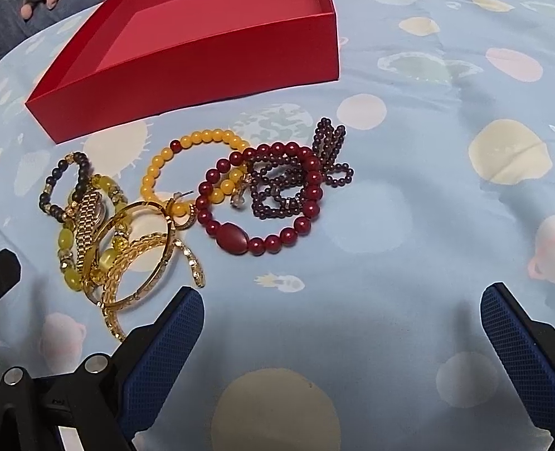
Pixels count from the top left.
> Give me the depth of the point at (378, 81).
Around 0.20 meters.
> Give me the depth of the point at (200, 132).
Around 0.20 meters.
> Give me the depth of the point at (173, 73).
Around 0.20 meters.
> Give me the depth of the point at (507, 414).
Around 0.10 meters.
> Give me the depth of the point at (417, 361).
Around 0.12 meters.
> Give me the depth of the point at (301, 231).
Around 0.15 meters.
